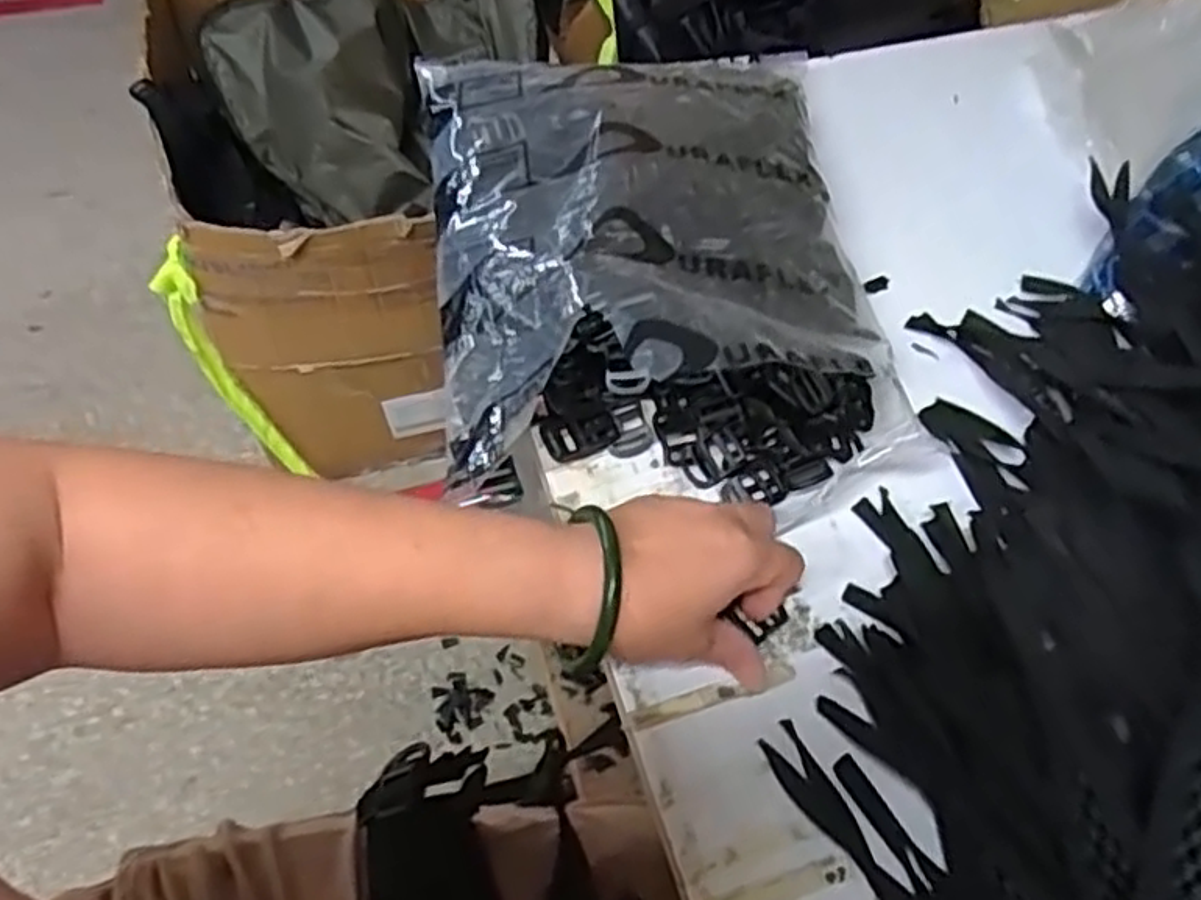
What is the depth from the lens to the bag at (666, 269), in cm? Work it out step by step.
Edge pixels: (443, 405), (909, 405)
Physical size across the view ~ 29.1 cm
Size in the image = 909 - 443 = 466 px
Focal length ~ 940 px
Depth = focal length * physical size / size in the image = 940 * 29.1 / 466 = 58.7 cm
